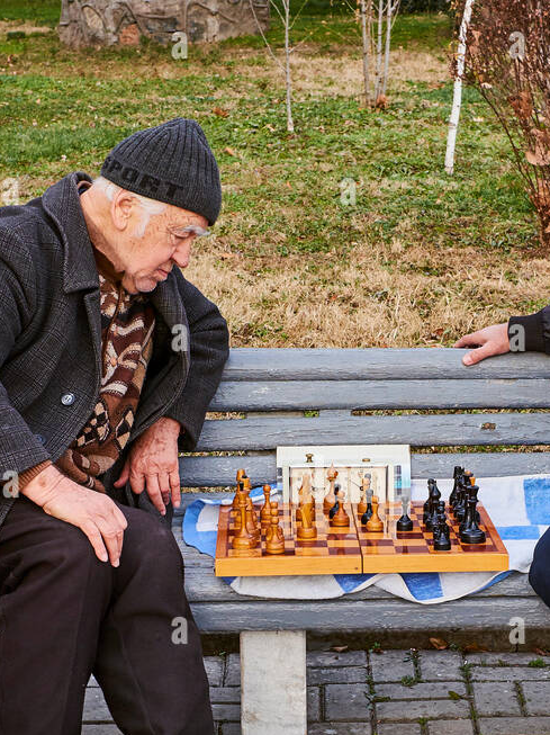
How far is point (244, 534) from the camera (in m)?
3.86
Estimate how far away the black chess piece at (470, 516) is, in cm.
391.6
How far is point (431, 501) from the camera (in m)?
3.97
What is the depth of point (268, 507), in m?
3.88
